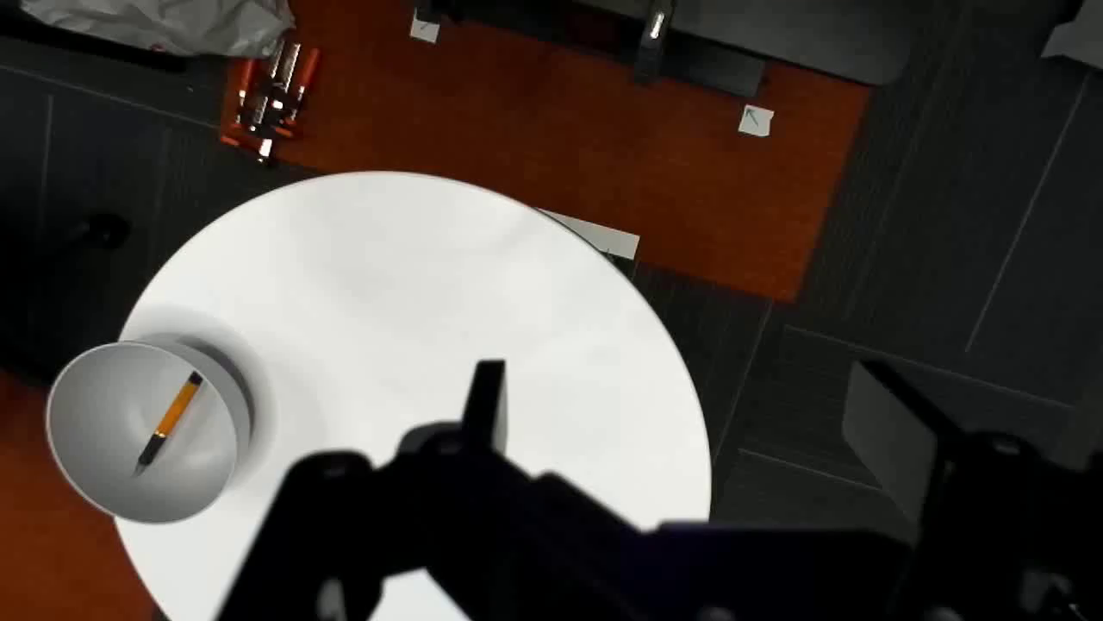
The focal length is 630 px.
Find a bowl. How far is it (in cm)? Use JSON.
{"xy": [95, 423], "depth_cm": 59.8}
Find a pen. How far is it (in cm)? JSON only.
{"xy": [177, 409], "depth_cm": 59.8}
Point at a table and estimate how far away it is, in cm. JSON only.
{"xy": [378, 276], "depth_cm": 58.1}
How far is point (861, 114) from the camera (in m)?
1.277
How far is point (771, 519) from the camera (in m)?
1.475
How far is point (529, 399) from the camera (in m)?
0.598
